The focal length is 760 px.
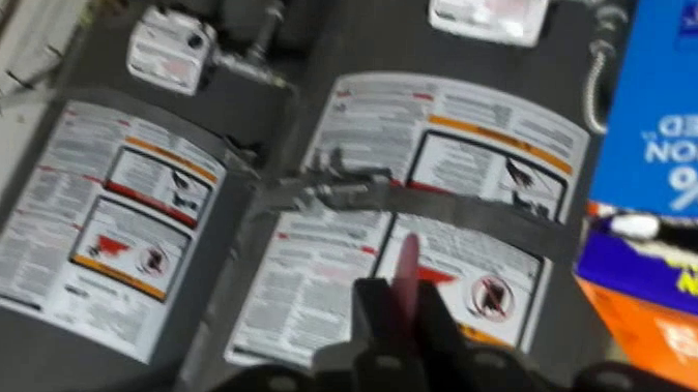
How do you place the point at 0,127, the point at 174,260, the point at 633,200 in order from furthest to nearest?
the point at 0,127 → the point at 174,260 → the point at 633,200

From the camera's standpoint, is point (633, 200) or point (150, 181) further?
point (150, 181)

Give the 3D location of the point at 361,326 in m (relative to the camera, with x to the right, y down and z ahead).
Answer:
(0.002, 0.026, 0.152)

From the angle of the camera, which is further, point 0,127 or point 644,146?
point 0,127

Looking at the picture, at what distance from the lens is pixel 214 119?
1.010 m

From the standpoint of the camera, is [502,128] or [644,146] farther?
[502,128]

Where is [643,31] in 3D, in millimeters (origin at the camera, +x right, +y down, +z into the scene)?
(161, -90, 447)

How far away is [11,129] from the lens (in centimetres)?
137.1

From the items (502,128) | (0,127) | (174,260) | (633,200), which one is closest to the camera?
(633,200)

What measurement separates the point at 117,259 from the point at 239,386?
775mm

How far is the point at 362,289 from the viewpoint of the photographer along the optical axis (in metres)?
0.165

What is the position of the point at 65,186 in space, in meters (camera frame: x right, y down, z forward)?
(-0.342, -0.012, 0.889)

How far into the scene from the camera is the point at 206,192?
92.3 cm

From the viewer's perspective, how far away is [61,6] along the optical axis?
1.415m

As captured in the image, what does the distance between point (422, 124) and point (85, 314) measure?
429 mm

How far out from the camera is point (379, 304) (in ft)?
0.505

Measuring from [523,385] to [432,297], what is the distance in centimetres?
3.7

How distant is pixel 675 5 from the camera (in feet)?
1.457

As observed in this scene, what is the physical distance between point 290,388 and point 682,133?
33.9 centimetres

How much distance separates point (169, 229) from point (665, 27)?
601mm

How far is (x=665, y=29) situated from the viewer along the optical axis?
17.31 inches

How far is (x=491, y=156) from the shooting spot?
2.138 feet

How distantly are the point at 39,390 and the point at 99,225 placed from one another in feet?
0.646
